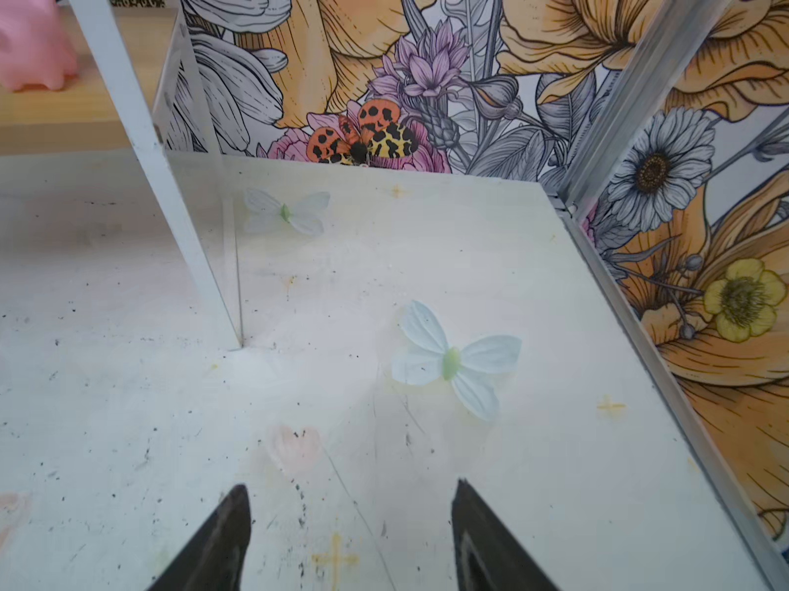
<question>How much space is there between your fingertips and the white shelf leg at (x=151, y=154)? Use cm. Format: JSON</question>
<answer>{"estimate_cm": 15.8}</answer>
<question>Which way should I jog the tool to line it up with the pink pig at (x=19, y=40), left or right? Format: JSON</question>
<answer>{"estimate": "left"}</answer>
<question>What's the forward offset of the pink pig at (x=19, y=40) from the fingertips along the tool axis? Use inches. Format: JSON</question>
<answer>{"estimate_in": 4.3}</answer>
